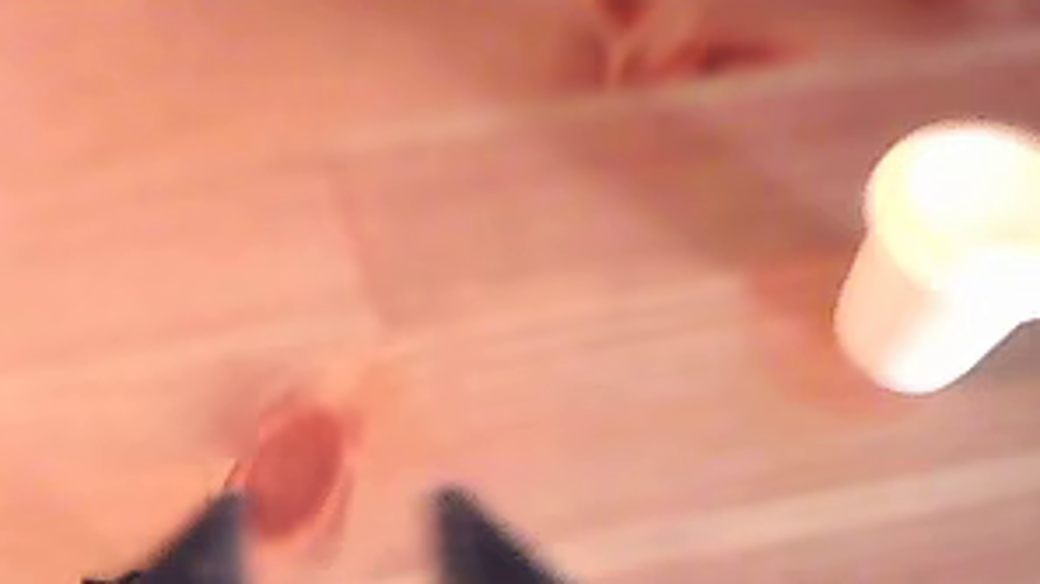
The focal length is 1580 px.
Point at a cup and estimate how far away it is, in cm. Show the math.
Position in the image: (985, 222)
Opposite edges: (893, 151), (1013, 331)
Size in pixels = sqrt((1013 - 893)^2 + (331 - 151)^2) = 216 px
Physical size ≈ 3.6 cm
Distance = focal length * physical size / size in pixels = 1580 * 3.6 / 216 = 26.3 cm
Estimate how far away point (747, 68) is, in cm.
34.3
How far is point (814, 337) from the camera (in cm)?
30.3
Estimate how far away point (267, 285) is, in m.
0.304
